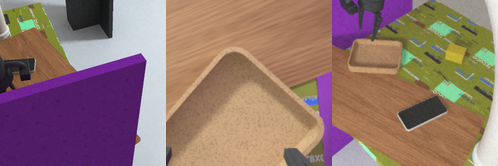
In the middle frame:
Question: How far is the spot at pixel (235,2) from me, looking through this camera? A rough figure will do.
Answer: Approx. 0.22 metres

Question: Depth of the spot at pixel (319,66) from the viewer? A rough figure will do.
Answer: Approx. 0.23 metres

Question: Which object, the spot at pixel (210,128) or the spot at pixel (328,78), has more distance to the camera?
Answer: The spot at pixel (328,78)

Question: the camera and the tray @ (230,140) more than 0.1 metres apart?
Answer: Yes

Question: Let me check the distance from the spot at pixel (209,161) to the tray @ (230,140). A rough figure will do.
Answer: Approx. 0.04 metres

Question: Please compute the straight-line distance between the spot at pixel (210,128) and the spot at pixel (319,66). A rough figure will do.
Answer: Approx. 0.14 metres

